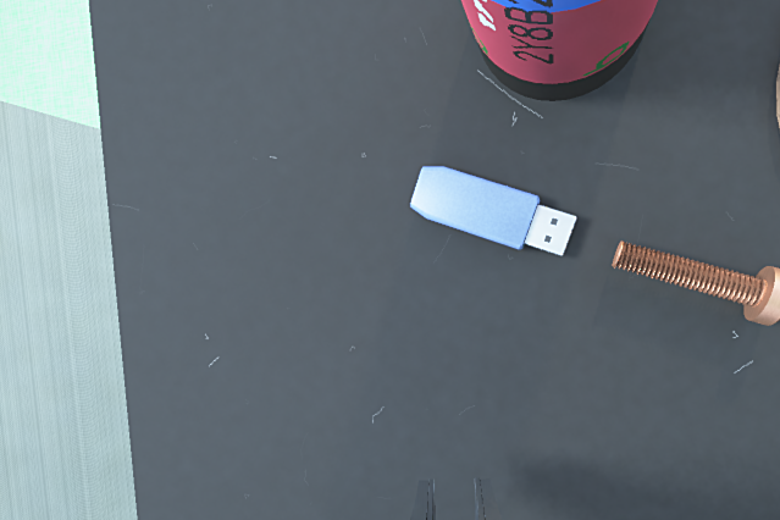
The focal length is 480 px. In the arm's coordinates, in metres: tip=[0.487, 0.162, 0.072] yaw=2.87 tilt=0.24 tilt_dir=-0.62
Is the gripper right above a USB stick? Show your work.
USB stick: at (491, 210)
Where the gripper would land: (472, 459)
Offset right in the picture ≈ 0.009 m
Offset up in the picture ≈ 0.080 m
Picture right, in the arm's axes = (cos(yaw), sin(yaw)) = (cos(2.87), sin(2.87)) = (-0.963, 0.268)
Picture up, in the arm's axes = (-sin(yaw), cos(yaw)) = (-0.268, -0.963)
Move = offset right × picture right + offset up × picture up = 0.009 × (-0.963, 0.268) + 0.080 × (-0.268, -0.963) = (-0.030, -0.075) m
Goal = tip + move = (0.487, 0.162) + (-0.030, -0.075) = (0.457, 0.087) m
Length of the move = √((-0.030)² + (-0.075)²) = 0.081 m
Lined up (within 0.02 m)? 0.081 ≥ 0.02, so no
